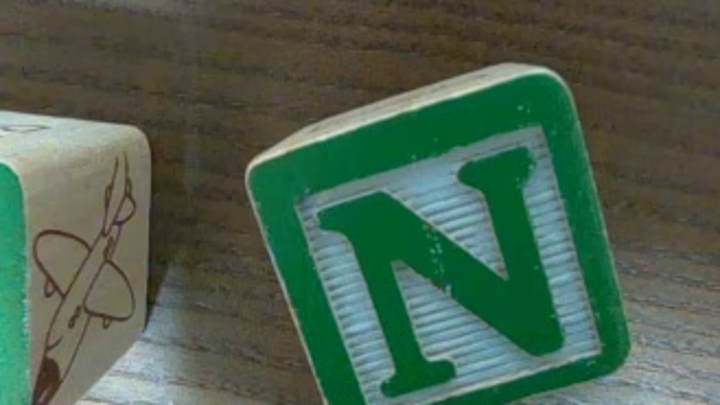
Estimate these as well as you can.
What's the depth of the point at <261, 86> in this frame? Answer: ~9.4 centimetres
What's the z-distance of the point at <675, 187> from the camera? Answer: ~9.1 centimetres
Depth to the point at <384, 143>, please. Answer: ~6.3 centimetres
Please determine how far apart the point at <261, 86> and the point at <171, 130> are. Answer: ~1.3 centimetres
The point at <254, 349> is how far from the camera? Answer: ~10.1 centimetres
Answer this for the image: the point at <521, 250> closer to the camera than the point at <171, 130>? Answer: Yes
Give the depth of the point at <486, 25> relative to the camera. Answer: ~9.0 centimetres
